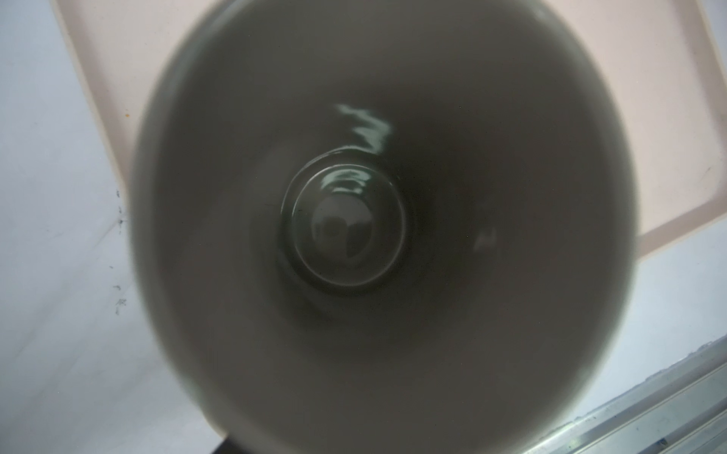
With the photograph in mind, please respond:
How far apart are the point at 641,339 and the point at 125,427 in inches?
12.76

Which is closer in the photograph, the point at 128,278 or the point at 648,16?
the point at 128,278

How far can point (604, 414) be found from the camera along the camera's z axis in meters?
0.172

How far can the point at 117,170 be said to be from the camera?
0.137 m

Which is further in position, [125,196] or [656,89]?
[656,89]

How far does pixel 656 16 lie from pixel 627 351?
22.4cm

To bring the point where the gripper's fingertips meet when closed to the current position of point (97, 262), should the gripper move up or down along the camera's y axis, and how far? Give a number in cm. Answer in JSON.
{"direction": "up", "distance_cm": 3.0}

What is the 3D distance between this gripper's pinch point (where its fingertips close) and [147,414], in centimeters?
13.0

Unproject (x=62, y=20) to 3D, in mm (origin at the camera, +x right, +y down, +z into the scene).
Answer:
(-159, -100, 136)

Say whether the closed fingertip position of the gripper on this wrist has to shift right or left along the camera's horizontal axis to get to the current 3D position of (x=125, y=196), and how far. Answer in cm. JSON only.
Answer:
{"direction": "left", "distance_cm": 12.7}

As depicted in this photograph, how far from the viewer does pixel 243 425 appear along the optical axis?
0.042 m

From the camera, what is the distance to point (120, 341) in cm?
13.7

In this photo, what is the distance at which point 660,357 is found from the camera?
17.9 cm

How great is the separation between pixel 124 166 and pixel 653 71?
348 mm

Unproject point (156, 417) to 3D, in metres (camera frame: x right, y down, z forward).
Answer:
(-0.110, 0.099, 0.138)

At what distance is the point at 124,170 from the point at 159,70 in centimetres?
5.5

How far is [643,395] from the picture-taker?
0.578 feet

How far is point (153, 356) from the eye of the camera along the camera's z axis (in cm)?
13.8

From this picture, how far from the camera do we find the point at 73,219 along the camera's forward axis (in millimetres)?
136

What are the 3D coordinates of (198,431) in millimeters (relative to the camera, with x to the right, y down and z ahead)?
(-88, 108, 140)

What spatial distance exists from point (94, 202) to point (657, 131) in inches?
14.18

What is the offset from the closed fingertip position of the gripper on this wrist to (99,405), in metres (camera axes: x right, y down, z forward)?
(-0.136, 0.040, 0.040)

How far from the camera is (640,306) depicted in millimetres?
178

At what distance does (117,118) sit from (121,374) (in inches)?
5.04
